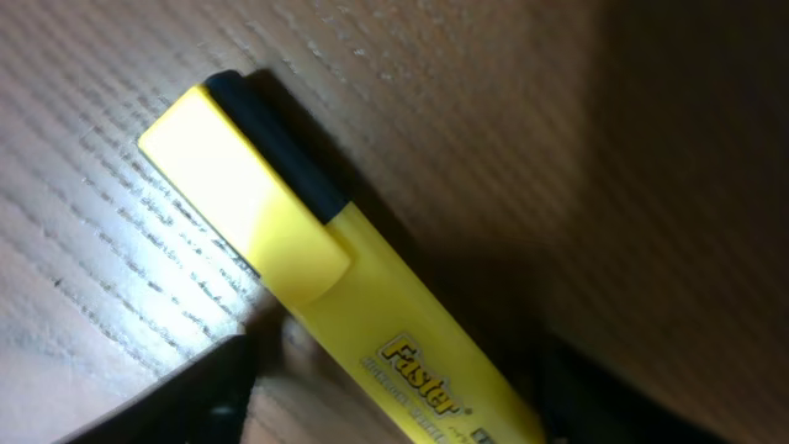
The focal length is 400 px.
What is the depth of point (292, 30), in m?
0.078
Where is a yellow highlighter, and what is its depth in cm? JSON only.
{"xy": [329, 267], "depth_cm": 7.3}
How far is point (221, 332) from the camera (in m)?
0.097
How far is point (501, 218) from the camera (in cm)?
8.9
